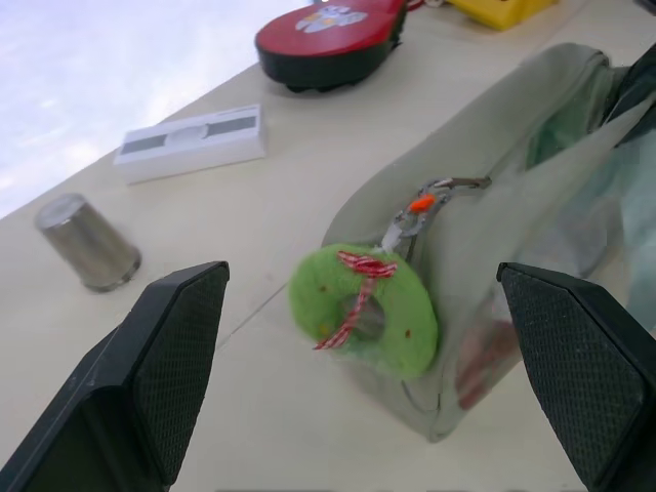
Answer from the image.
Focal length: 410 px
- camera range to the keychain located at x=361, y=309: 16.7 centimeters.
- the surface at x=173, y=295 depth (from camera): 7.4 centimeters.
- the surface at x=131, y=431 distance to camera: 6.1 centimeters.
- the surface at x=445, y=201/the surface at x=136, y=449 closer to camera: The surface at x=136, y=449.
